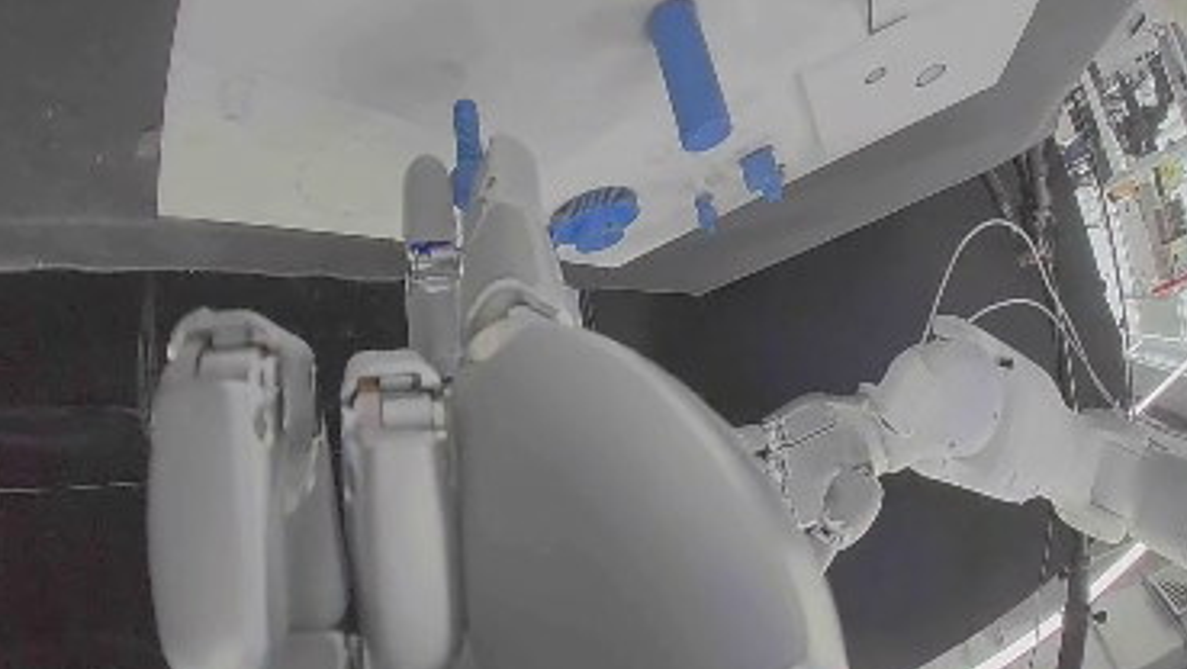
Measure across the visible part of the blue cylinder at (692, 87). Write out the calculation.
Real size ≈ 4.1 cm
Opposite edges: (667, 2), (710, 147)
Size in pixels = √((710 − 667)² + (147 − 2)²) = 151 px
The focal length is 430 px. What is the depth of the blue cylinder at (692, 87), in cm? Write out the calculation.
Distance = focal length × real size ÷ size in pixels = 430 × 4.1 ÷ 151 = 11.7 cm
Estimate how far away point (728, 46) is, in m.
0.166
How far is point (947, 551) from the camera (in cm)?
71.5
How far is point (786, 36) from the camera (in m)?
0.166
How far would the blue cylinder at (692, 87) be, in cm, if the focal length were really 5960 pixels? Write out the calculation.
Distance = focal length × real size ÷ size in pixels = 5960 × 4.1 ÷ 151 = 161.8 cm
